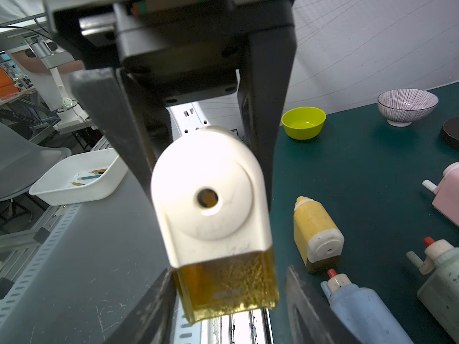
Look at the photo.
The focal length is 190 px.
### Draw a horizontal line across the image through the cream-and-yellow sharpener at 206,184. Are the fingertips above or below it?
The fingertips appear below the cream-and-yellow sharpener at 206,184 in the image.

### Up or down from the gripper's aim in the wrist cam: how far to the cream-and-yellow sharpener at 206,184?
51 mm up in the tool frame.

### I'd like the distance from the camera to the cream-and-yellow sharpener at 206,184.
71 mm or so.

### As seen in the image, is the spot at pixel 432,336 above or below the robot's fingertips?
The spot at pixel 432,336 appears below the robot's fingertips in the image.

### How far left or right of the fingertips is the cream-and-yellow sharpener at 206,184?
Approximately 8 mm left.

